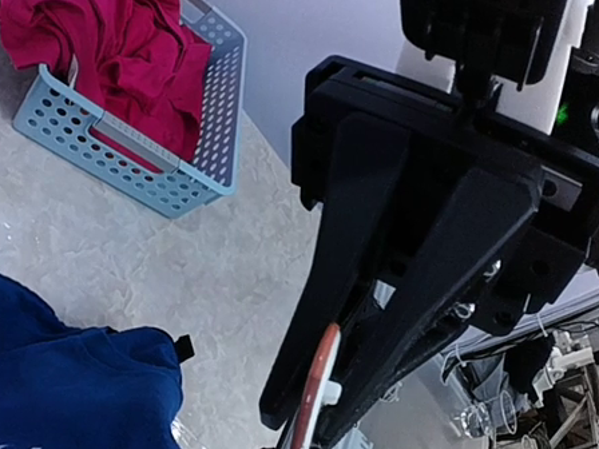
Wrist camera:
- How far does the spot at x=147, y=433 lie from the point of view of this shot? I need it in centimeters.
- Depth: 16.4cm.
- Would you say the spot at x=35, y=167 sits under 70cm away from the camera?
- Yes
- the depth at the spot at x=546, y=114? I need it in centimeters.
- About 11.9cm.
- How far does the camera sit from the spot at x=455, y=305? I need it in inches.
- I'd estimate 4.2in.
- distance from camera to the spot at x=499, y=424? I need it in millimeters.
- Somewhere near 835mm.
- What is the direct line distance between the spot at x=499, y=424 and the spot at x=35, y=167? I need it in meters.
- That's roughly 0.917m.
